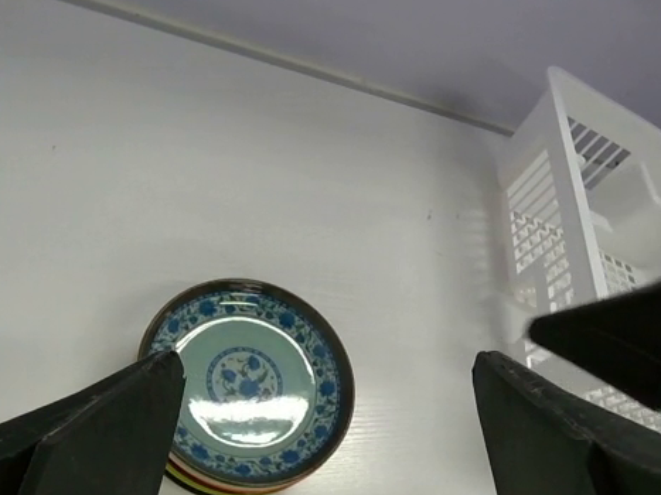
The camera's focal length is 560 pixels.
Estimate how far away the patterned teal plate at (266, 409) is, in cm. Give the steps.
Real span ≈ 14.8 cm
Edge pixels: (217, 280), (287, 480)
Span in pixels = √((287 - 217)² + (480 - 280)²) = 212 px
Depth = focal length · real span / span in pixels = 560 · 14.8 / 212 = 39.1 cm
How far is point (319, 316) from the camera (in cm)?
42.5
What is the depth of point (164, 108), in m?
0.529
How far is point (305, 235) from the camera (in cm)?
52.7
